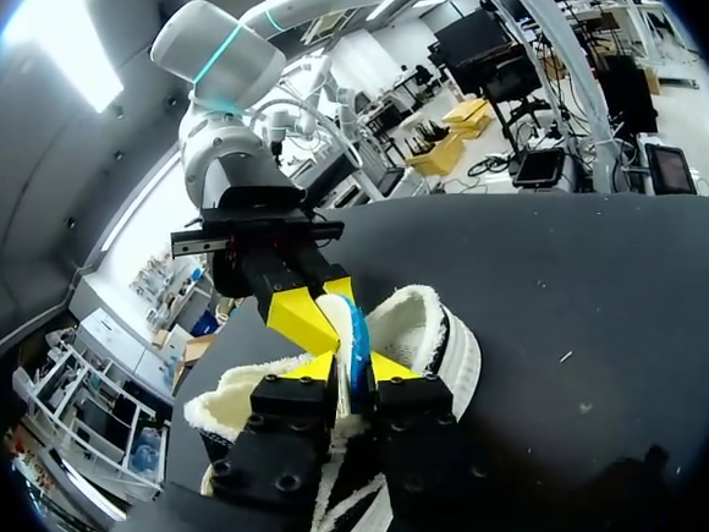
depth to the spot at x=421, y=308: 14.3 cm
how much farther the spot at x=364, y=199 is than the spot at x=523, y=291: 192.5 cm
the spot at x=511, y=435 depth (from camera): 9.4 cm
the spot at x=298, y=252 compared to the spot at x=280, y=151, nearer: The spot at x=298, y=252
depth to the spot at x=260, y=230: 15.8 cm
